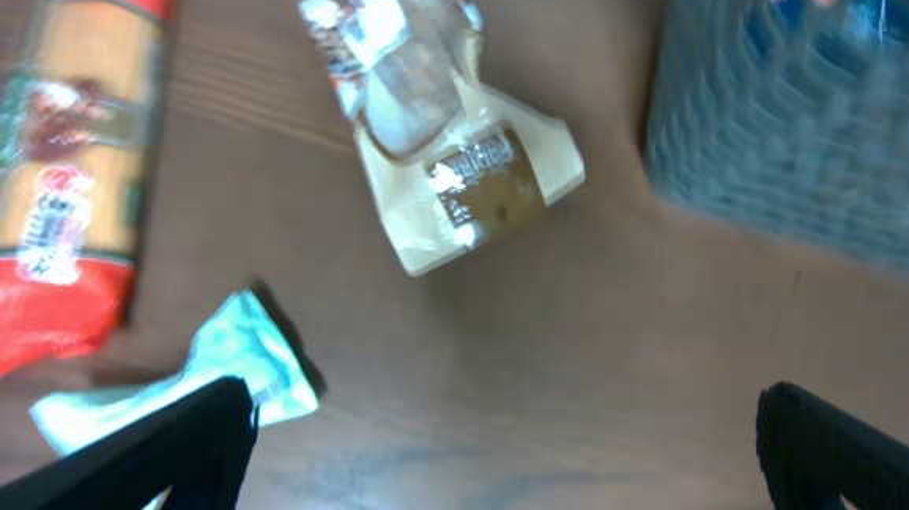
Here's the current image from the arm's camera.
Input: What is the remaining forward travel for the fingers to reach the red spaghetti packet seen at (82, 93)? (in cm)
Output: 26.4 centimetres
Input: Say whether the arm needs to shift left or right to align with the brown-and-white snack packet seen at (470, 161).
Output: left
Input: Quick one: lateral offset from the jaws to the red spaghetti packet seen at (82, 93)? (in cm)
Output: 27.8 centimetres to the left
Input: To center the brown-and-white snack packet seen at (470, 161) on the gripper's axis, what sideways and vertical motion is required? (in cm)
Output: 2.6 centimetres to the left and 4.2 centimetres down
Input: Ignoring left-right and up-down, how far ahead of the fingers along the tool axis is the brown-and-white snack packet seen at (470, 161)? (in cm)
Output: 26.6 centimetres
